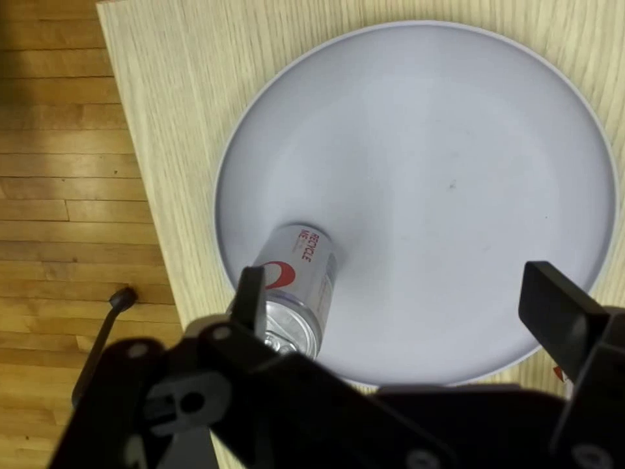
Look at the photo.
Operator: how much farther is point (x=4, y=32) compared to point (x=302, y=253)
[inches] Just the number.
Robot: 27.9
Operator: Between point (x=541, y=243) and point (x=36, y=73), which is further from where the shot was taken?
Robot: point (x=36, y=73)
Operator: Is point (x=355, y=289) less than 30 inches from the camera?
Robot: Yes.
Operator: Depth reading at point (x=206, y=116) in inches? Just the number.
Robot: 12.7
